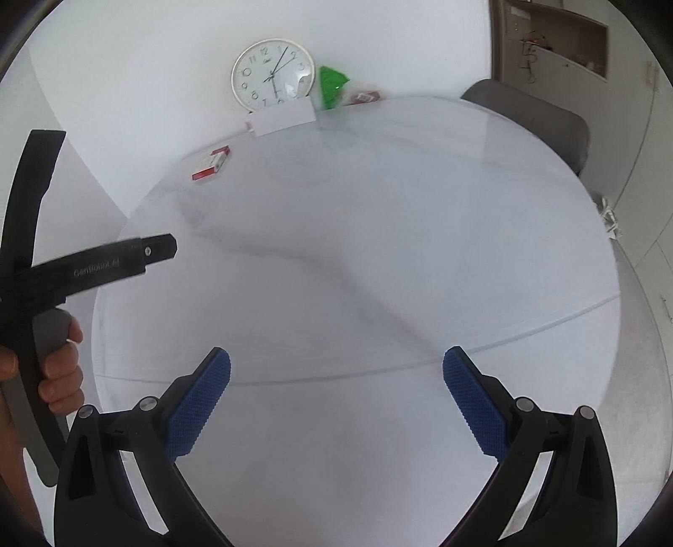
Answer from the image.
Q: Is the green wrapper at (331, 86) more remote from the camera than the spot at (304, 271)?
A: Yes
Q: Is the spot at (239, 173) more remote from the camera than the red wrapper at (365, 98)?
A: No
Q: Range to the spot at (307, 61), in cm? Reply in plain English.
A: From the lens, the spot at (307, 61) is about 54.9 cm away.
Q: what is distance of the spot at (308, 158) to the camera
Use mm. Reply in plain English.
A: Looking through the camera, the spot at (308, 158) is about 541 mm away.
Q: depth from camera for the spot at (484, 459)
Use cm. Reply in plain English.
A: Relative to the camera, the spot at (484, 459) sits at a depth of 18.6 cm.
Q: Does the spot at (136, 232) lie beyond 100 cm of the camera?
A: No
